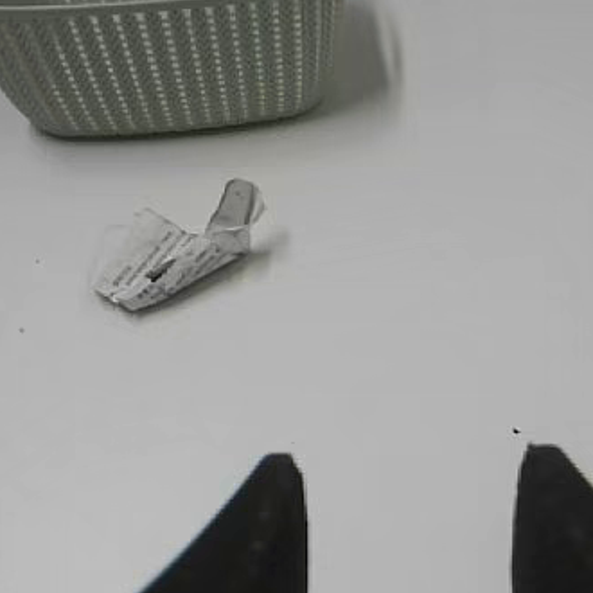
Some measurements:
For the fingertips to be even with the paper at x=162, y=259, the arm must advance 30.9 cm.
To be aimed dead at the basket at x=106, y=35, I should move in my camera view up.
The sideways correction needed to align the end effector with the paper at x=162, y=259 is 11.7 cm left.
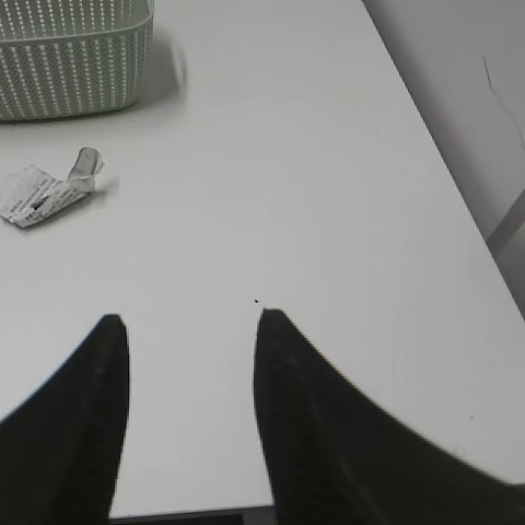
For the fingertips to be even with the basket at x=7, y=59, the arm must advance 36.9 cm.
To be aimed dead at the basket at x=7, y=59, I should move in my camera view up.
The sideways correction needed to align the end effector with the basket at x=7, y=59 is 14.6 cm left.
